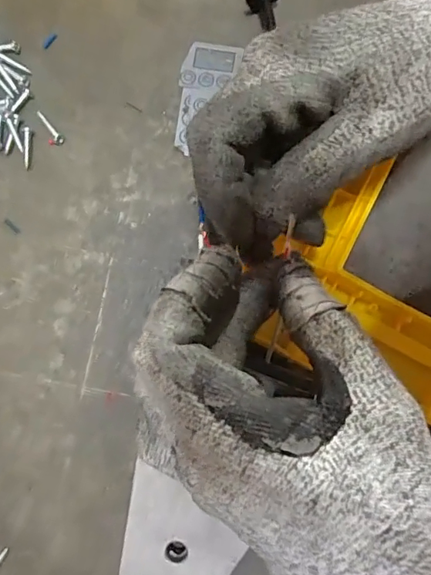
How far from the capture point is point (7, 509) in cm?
23.4

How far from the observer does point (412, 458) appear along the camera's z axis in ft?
0.49

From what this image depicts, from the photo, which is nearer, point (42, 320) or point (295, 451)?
point (295, 451)

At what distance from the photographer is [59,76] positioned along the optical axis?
0.864 feet

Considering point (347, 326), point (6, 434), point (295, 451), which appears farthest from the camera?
point (6, 434)

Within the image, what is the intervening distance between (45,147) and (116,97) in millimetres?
48

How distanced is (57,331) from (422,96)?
0.635 ft

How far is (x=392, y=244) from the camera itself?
258mm

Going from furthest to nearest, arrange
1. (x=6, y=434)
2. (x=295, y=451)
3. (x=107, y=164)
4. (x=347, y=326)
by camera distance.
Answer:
(x=107, y=164), (x=6, y=434), (x=347, y=326), (x=295, y=451)

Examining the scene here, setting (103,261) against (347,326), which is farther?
(103,261)

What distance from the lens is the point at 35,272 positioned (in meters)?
0.25

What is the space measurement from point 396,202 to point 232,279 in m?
0.14

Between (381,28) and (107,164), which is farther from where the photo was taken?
(107,164)

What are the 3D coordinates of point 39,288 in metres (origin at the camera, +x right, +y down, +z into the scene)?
(-0.091, 0.000, 0.247)

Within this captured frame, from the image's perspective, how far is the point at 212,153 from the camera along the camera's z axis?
171mm

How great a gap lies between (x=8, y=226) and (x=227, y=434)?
17.4cm

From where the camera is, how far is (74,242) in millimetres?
253

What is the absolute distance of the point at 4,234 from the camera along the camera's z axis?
251 millimetres

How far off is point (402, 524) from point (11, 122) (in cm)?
24.9

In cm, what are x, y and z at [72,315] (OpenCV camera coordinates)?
(-7.3, 1.4, 24.6)

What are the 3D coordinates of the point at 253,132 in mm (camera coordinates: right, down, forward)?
(13, -56, 173)

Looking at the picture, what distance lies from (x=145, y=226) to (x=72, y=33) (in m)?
0.12

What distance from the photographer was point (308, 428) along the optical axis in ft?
0.49
